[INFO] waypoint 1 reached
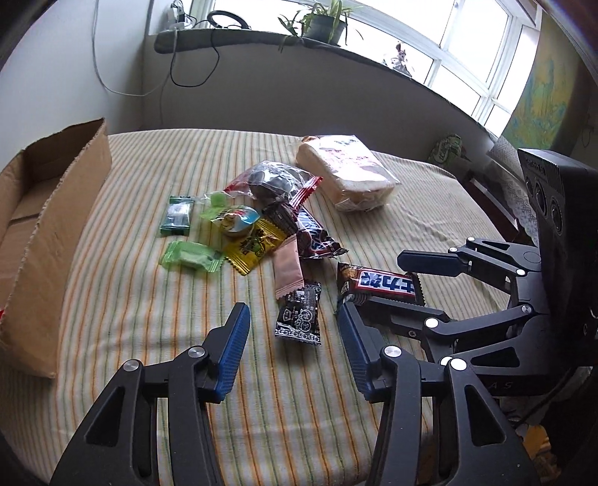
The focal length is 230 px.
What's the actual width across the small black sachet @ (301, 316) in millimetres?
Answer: 24 mm
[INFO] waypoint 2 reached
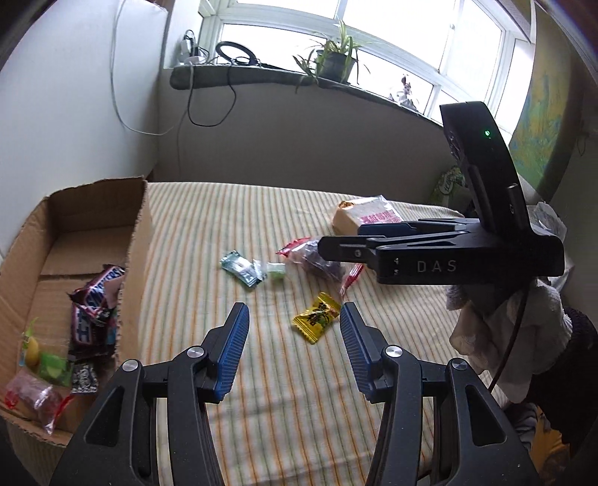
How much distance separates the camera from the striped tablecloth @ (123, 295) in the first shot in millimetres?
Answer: 118 mm
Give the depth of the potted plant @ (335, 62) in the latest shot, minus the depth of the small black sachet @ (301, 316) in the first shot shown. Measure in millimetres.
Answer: 376 mm
